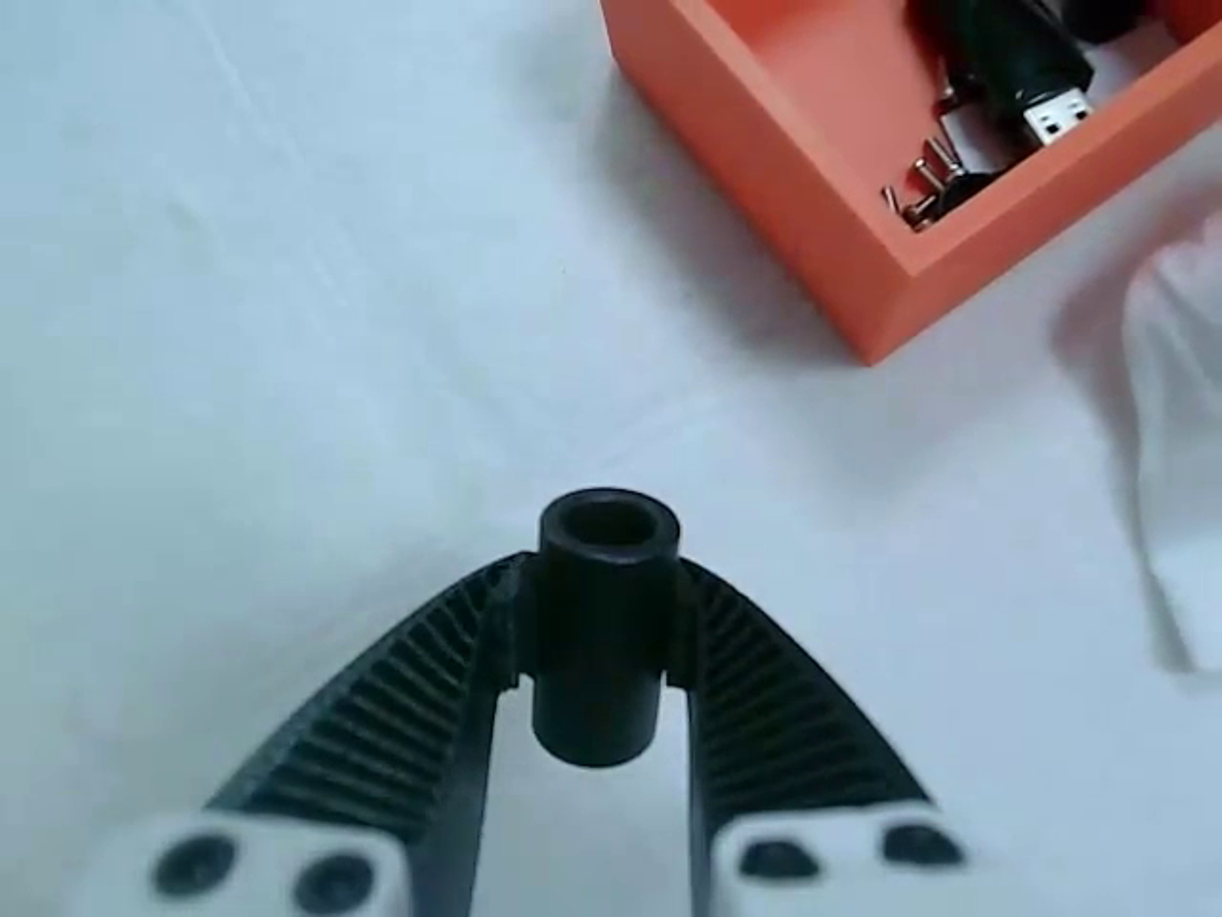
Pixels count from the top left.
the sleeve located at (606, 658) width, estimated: 2.1 centimetres
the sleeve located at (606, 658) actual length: 4.3 centimetres
